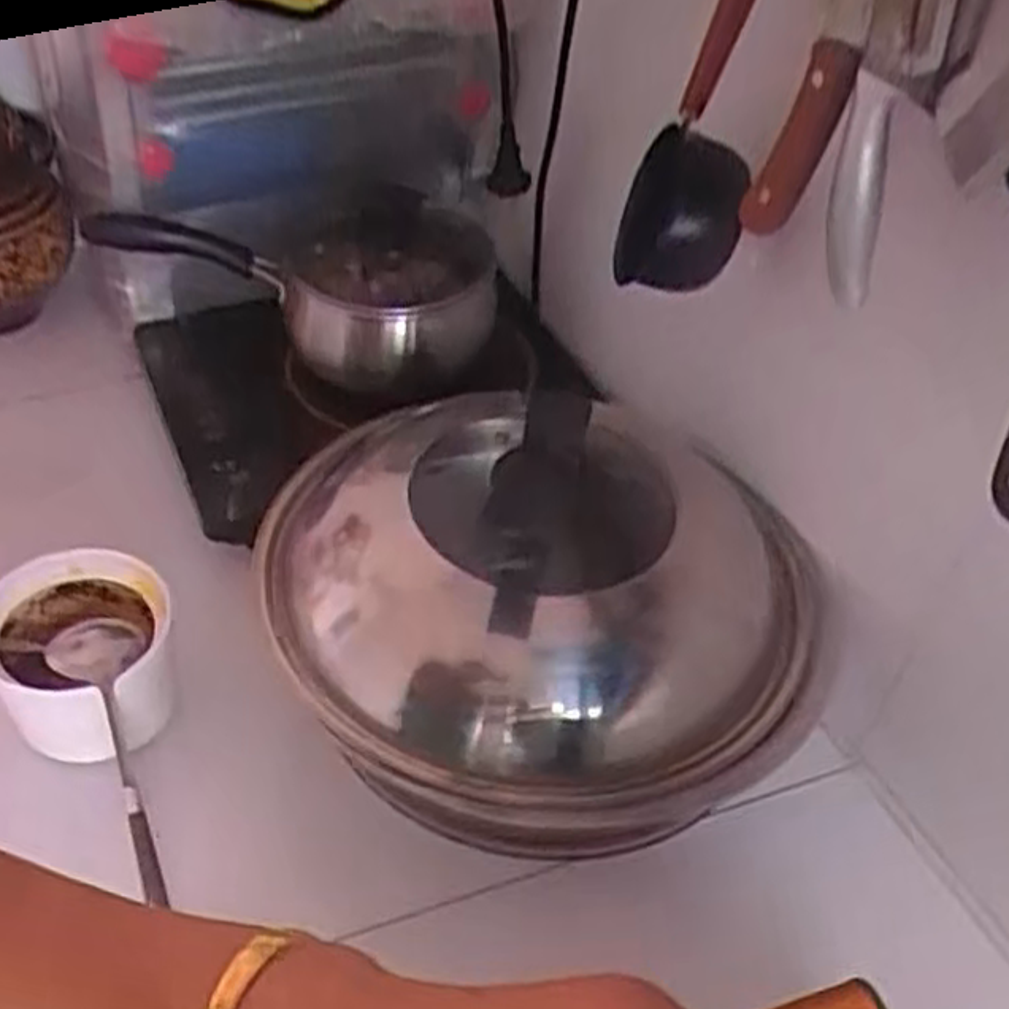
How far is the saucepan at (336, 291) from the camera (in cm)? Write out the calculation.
Endpoints: (82, 239), (491, 239)
Actual size ≈ 35.6 cm
Apparent size = 491 - 82 = 409 px
Focal length ≈ 1140 px
Distance = focal length × actual size / apparent size = 1140 × 35.6 / 409 = 99.2 cm
